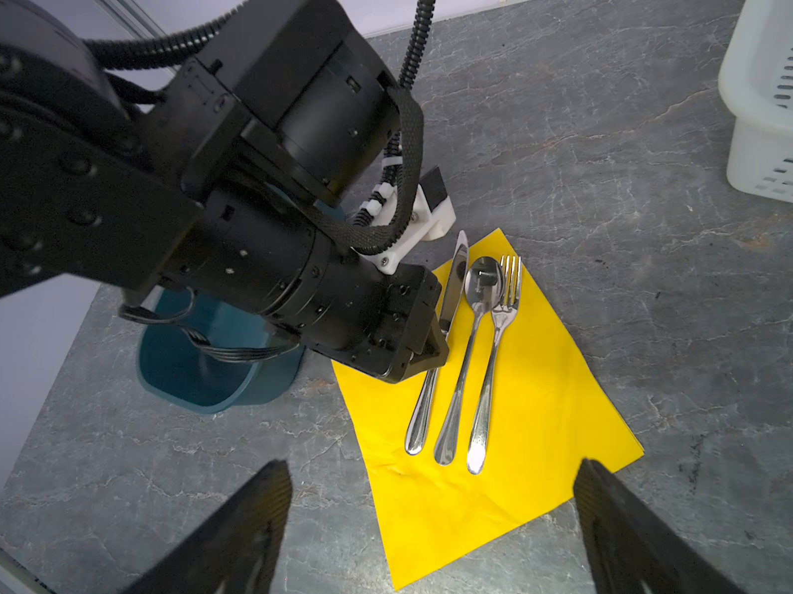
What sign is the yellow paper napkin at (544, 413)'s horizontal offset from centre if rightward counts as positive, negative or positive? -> positive
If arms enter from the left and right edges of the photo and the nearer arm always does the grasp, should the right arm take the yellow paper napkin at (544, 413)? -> yes
